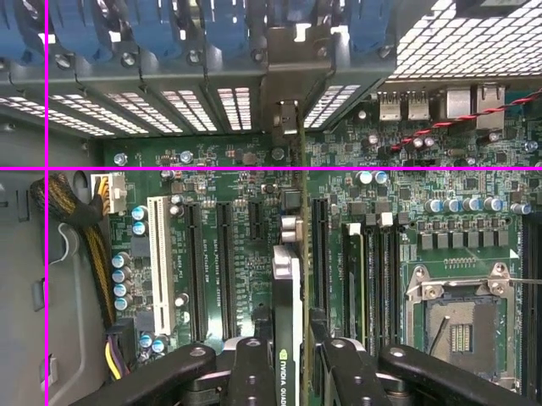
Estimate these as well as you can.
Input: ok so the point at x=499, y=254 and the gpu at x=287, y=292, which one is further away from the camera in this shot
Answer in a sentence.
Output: From the camera's viewpoint, the farther of the point at x=499, y=254 and the gpu at x=287, y=292 is the point at x=499, y=254.
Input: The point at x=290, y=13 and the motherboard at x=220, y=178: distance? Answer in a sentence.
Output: The point at x=290, y=13 and the motherboard at x=220, y=178 are 13.1cm apart.
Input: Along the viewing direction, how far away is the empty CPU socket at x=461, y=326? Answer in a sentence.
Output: The camera sees the empty CPU socket at x=461, y=326 at a depth of 22.6cm.
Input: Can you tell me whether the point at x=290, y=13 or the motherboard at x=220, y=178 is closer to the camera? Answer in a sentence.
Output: In this photo, of the point at x=290, y=13 and the motherboard at x=220, y=178, the one closer to the camera is the point at x=290, y=13.
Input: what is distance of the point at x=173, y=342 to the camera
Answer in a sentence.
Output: From where the picture was taken, the point at x=173, y=342 is about 21.8cm away.
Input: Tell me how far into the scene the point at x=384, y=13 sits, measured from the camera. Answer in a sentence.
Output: In this image, the depth of the point at x=384, y=13 is roughly 9.2cm.
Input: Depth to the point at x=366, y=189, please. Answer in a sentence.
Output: Looking through the camera, the point at x=366, y=189 is about 22.0cm away.
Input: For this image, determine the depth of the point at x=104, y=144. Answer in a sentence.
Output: The camera is separated from the point at x=104, y=144 by 21.1cm.
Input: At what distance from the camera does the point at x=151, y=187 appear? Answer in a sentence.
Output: Relative to the camera, the point at x=151, y=187 sits at a depth of 21.4cm.
